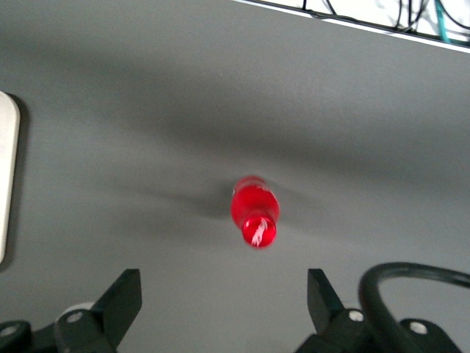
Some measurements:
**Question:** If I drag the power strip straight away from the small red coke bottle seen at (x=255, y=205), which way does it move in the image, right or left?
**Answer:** left

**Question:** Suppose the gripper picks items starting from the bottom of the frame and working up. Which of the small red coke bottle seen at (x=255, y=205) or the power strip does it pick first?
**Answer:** the small red coke bottle

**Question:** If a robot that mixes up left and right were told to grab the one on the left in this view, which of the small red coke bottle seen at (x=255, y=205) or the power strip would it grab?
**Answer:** the small red coke bottle

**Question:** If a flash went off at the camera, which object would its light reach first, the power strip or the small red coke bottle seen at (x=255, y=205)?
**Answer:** the small red coke bottle

